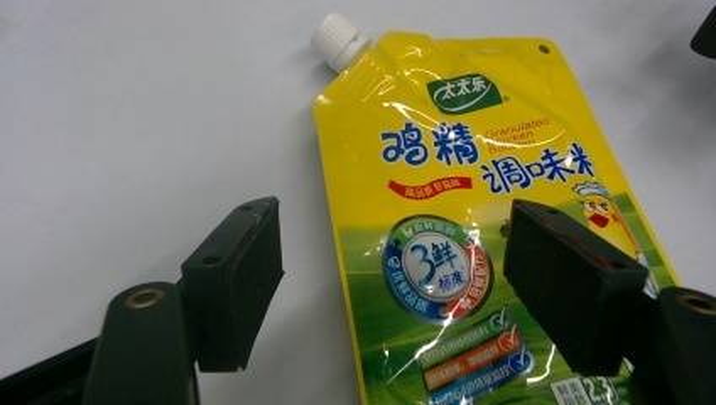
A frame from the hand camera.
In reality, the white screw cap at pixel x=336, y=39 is 0.022 m wide.
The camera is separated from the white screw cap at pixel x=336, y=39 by 0.164 m.
